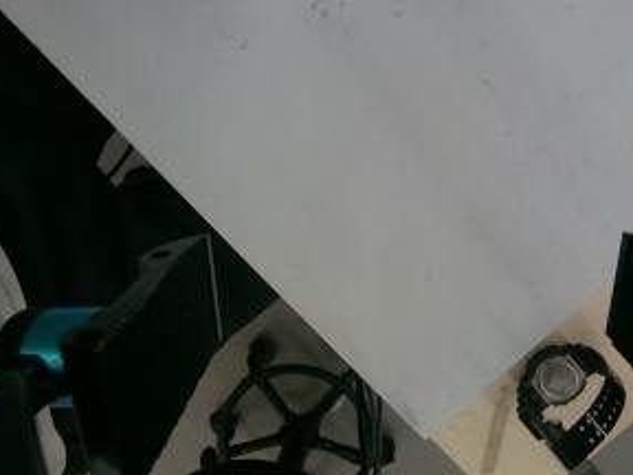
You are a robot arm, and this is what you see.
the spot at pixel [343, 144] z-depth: 382 millimeters
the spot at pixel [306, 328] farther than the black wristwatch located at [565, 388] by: 736 millimeters
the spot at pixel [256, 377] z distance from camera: 1041 millimeters
